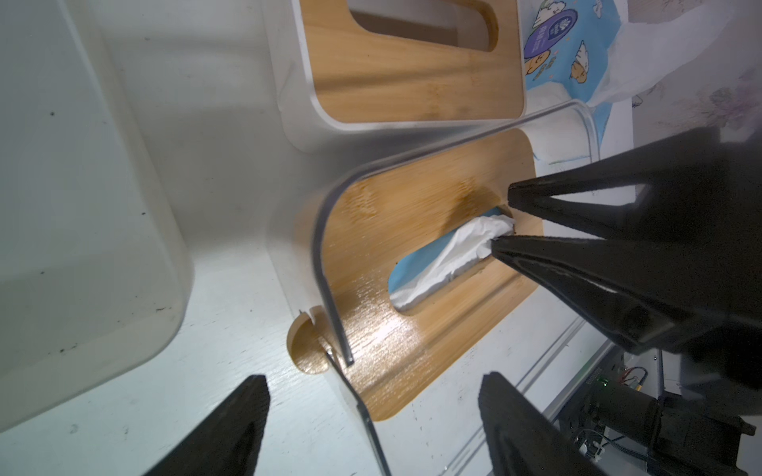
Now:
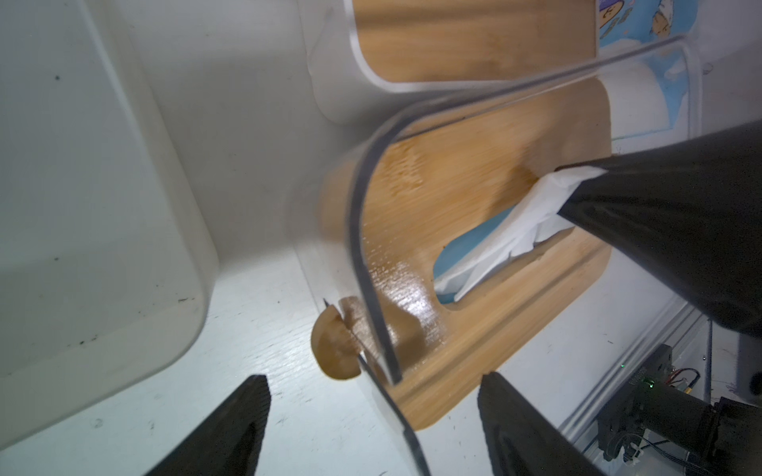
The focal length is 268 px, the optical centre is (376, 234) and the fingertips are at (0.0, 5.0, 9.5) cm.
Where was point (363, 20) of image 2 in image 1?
[321, 86]
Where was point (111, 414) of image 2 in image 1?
[86, 419]
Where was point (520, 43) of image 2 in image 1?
[456, 91]
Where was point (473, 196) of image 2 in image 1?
[419, 222]
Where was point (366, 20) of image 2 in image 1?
[324, 86]
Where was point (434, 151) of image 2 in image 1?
[385, 188]
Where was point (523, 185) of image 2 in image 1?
[463, 212]
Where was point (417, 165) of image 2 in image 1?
[371, 199]
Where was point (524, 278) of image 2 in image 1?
[468, 288]
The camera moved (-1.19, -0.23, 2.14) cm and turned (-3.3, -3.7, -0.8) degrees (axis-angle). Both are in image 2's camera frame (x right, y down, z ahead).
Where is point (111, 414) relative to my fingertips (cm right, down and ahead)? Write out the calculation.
Match in image 1: (86, 419)
Lens distortion: small
Without the rotation = (86, 419) rotated by (3.3, 3.7, 0.8) degrees = (128, 383)
Shift in y = 383 - 414 = -31 px
Pixels from centre = 383 - 234 = 149 px
Depth = (focal length * move down - pixels from centre * move ahead) / shift = (268 * (-0.23) - 149 * 2.14) / (-31) = (-61.64 - 318.86) / (-31) = -380.5 / (-31) = 12.3 cm
Right of the camera ≈ -12.2 cm
Down from the camera ≈ 7.8 cm
Offset = (right, down, depth) - fingertips = (-12.2, 7.8, 12.3) - (0.0, 5.0, 9.5) = (-12.2, 2.8, 2.8) cm
Between the fingers? no
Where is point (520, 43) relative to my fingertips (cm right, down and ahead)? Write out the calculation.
Match in image 1: (456, 91)
Lens distortion: small
Without the rotation = (456, 91) rotated by (3.3, 3.7, 0.8) degrees = (481, 68)
Shift in x = 481 - 520 = -39 px
Pixels from centre = 481 - 376 = 105 px
Depth = (focal length * move right - pixels from centre * move ahead) / shift = (268 * (-1.19) - 105 * 2.14) / (-39) = (-318.92 - 224.7) / (-39) = -543.62 / (-39) = 13.9 cm
Right of the camera ≈ 7.6 cm
Down from the camera ≈ -9.4 cm
Offset = (right, down, depth) - fingertips = (7.6, -9.4, 13.9) - (0.0, 5.0, 9.5) = (7.6, -14.4, 4.4) cm
Between the fingers? no
